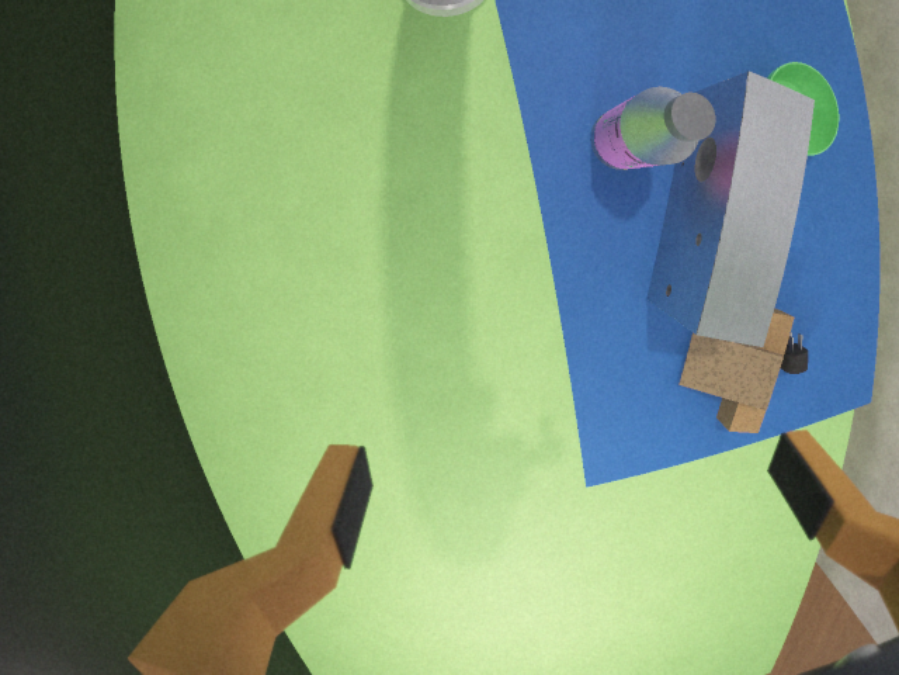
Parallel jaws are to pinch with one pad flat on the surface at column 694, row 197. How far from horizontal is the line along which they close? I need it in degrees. approximately 0°
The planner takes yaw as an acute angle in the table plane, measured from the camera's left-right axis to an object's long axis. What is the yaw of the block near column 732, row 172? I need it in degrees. approximately 82°
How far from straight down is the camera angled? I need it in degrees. approximately 18°
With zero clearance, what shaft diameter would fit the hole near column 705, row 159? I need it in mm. approximately 39 millimeters
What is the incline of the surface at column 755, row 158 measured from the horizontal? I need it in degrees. approximately 0°
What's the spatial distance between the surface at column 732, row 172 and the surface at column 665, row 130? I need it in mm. approximately 74 millimeters
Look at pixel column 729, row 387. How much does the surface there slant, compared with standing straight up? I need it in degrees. approximately 60°
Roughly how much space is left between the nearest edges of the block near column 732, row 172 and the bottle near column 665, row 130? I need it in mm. approximately 30 millimeters
